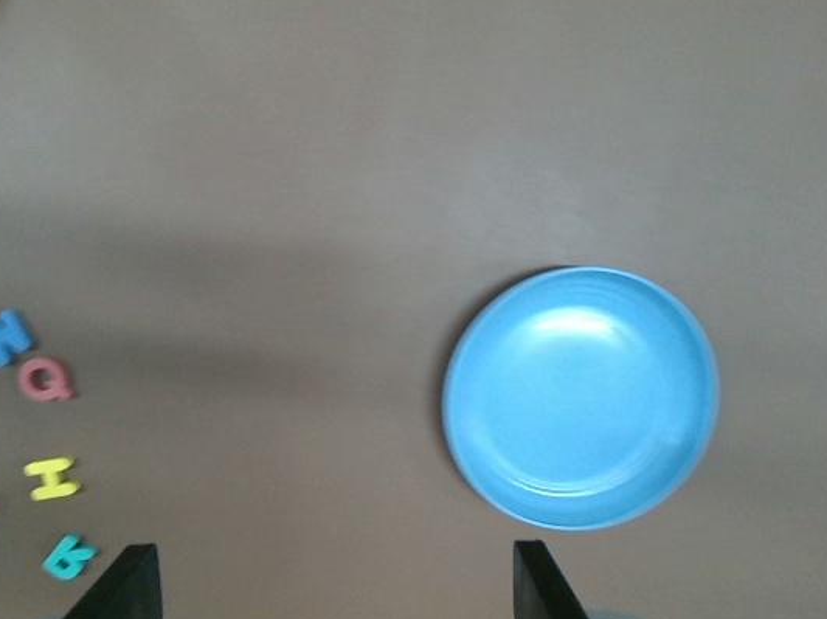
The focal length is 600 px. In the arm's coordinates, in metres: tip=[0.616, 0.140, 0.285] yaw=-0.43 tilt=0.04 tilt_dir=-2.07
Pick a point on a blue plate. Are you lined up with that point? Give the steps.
Blue plate: pixel (582, 383)
Going straight down, the gripper lands at: (360, 352)
Offset right in the image ≈ 0.168 m
Offset up in the image ≈ -0.025 m
Image right, in the arm's axes = (cos(yaw), sin(yaw)) = (cos(-0.43), sin(-0.43)) = (0.909, -0.417)
Image up, in the arm's axes = (-sin(yaw), cos(yaw)) = (0.417, 0.909)
Move = offset right × image right + offset up × image up = 0.168 × (0.909, -0.417) + (-0.025) × (0.417, 0.909) = (0.142, -0.093) m
New position = tip + move = (0.616, 0.140) + (0.142, -0.093) = (0.758, 0.047) m
Distance to move = √(0.142² + (-0.093)²) = 0.170 m
Lined up (within 0.02 m)? 0.170 ≥ 0.02, so no
